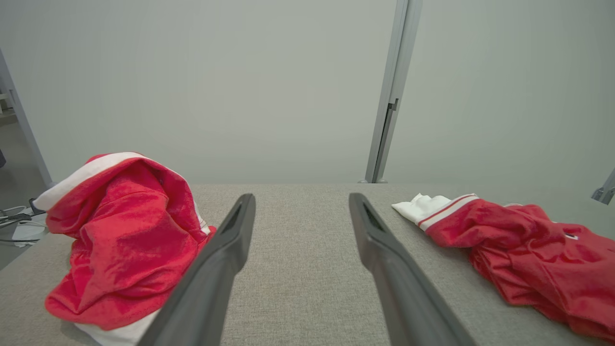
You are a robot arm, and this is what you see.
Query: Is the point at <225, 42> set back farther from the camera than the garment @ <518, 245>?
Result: Yes
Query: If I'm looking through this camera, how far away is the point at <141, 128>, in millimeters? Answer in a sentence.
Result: The z-distance from the camera to the point at <141, 128> is 629 mm.
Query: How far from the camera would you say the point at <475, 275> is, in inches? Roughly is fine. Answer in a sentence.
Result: The camera sees the point at <475, 275> at a depth of 10 in.
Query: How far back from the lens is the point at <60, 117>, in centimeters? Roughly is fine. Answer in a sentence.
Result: Seen from the camera, the point at <60, 117> lies at a depth of 59 cm.
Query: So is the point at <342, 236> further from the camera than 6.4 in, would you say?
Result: Yes
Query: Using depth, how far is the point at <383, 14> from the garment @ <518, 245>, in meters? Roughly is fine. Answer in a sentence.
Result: The direct distance between the point at <383, 14> and the garment @ <518, 245> works out to 0.60 m.
